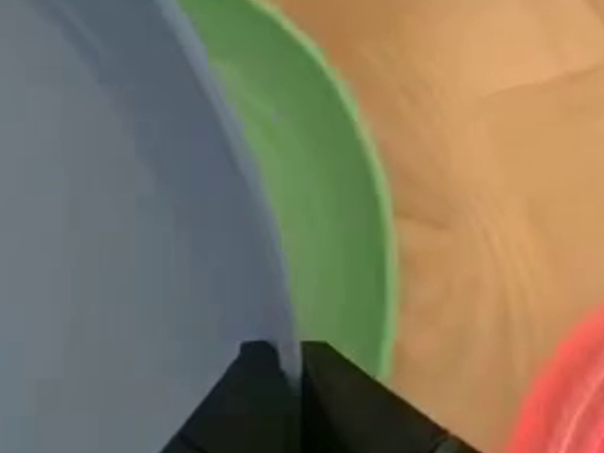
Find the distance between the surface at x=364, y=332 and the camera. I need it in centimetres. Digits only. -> 16.5
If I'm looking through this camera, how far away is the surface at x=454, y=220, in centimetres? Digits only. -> 21.9
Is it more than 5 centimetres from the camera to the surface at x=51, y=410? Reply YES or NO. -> YES
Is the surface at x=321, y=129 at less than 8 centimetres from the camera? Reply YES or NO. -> NO
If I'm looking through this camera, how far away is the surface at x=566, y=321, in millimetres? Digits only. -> 200
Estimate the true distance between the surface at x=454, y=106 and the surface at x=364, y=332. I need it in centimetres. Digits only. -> 10.0
